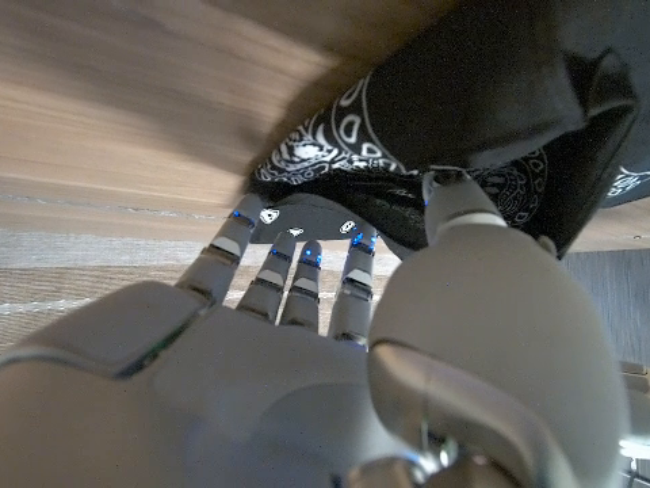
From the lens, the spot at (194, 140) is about 15 cm away.
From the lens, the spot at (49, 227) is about 43 cm away.
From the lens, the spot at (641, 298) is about 137 cm away.
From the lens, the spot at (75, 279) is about 49 cm away.
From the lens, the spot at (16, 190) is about 25 cm away.
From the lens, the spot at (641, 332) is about 136 cm away.
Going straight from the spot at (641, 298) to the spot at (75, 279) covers 212 cm.
